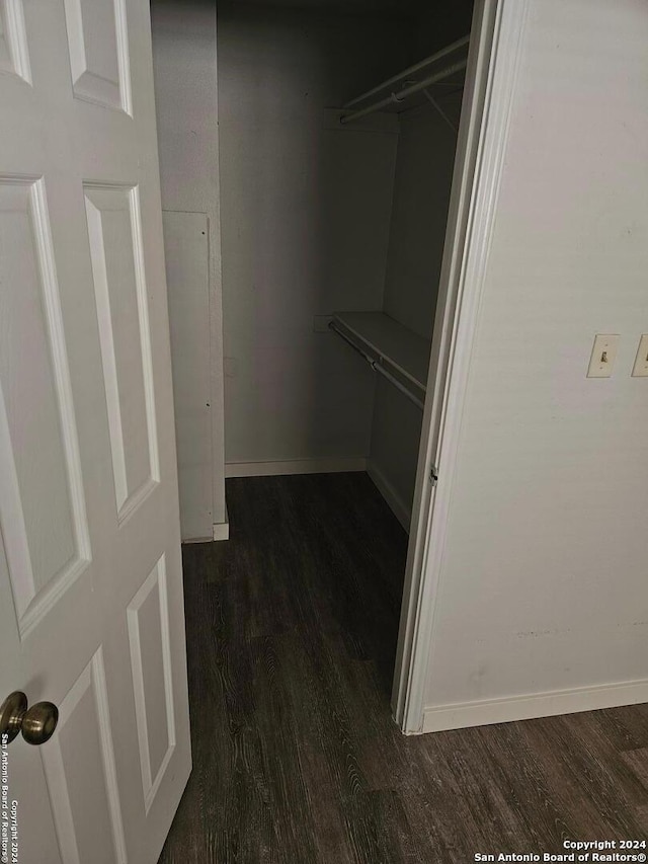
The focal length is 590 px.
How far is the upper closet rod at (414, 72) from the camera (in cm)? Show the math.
Edge pixels: (344, 110), (468, 43)
Physical size ≈ 40.7 cm
Size in the image = √((468 - 344)² + (110 - 43)²) = 141 px
Distance = focal length · physical size / size in the image = 590 · 40.7 / 141 = 170.3 cm
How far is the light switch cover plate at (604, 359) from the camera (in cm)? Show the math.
Edge pixels: (607, 334), (598, 378)
Physical size ≈ 11.7 cm
Size in the image = √((607 - 598)² + (378 - 334)²) = 45 px
Distance = focal length · physical size / size in the image = 590 · 11.7 / 45 = 153.4 cm
